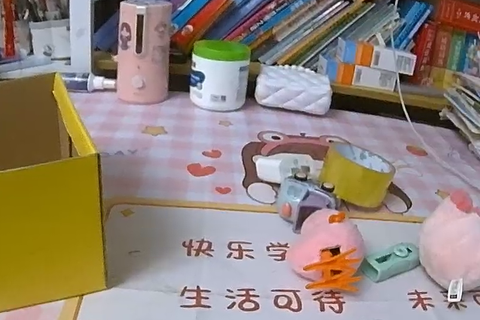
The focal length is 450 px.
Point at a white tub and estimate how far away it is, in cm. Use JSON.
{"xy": [220, 75], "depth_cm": 65.8}
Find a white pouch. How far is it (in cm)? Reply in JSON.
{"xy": [293, 90], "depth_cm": 69.4}
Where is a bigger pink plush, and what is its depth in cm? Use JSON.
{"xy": [459, 250], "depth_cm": 34.6}
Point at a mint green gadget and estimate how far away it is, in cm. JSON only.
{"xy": [391, 262], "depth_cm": 38.6}
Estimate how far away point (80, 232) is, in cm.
30.4
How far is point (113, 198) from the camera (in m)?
0.46
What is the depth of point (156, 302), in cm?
34.0
